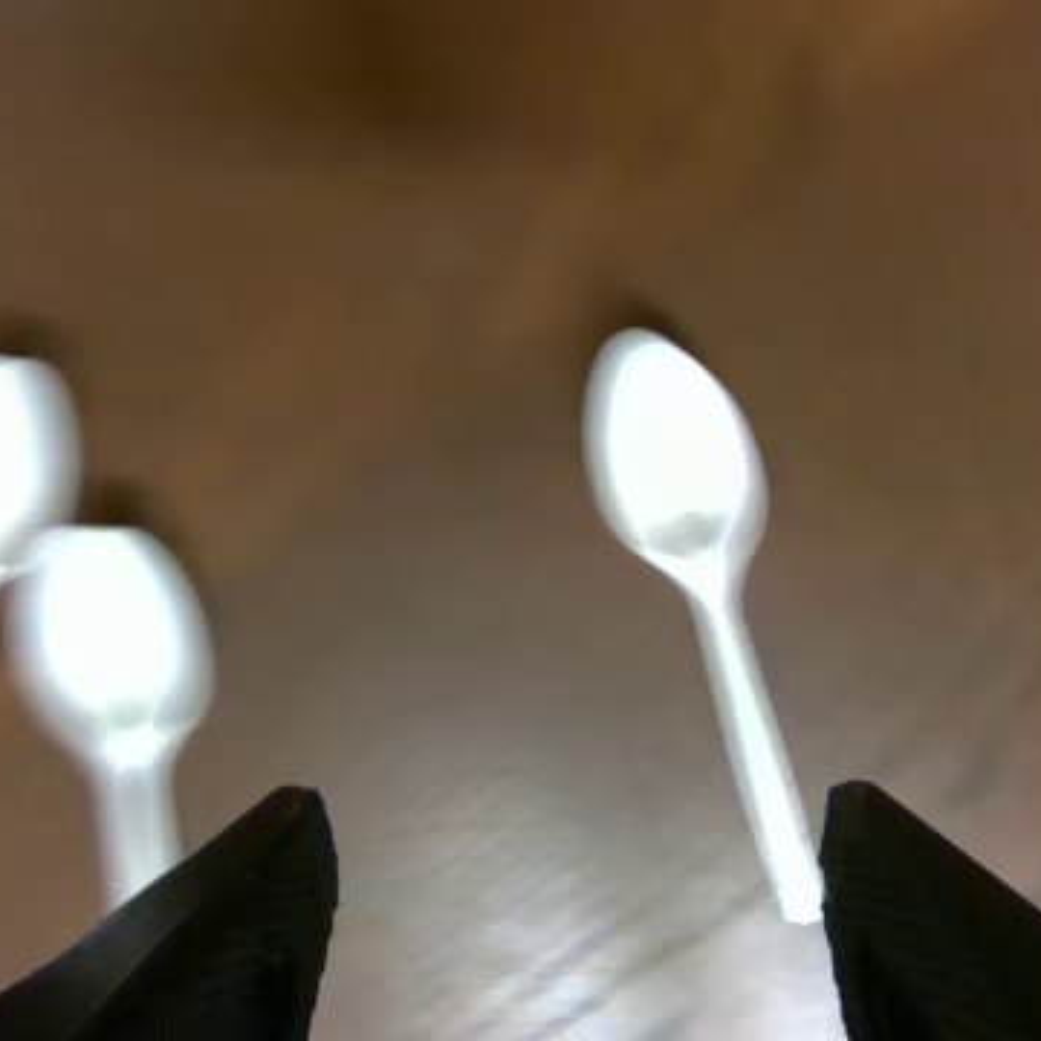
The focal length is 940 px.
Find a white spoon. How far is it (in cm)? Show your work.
Location: (111, 640)
Opposite edges: (51, 732), (210, 668)
Apparent size = √((210 − 51)² + (732 − 668)²) = 171 px
Real size ≈ 4.8 cm
Distance from the camera = focal length × real size / apparent size = 940 × 4.8 / 171 = 26.4 cm
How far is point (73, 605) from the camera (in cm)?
25.2
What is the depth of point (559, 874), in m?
0.264
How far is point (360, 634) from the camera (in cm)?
25.6
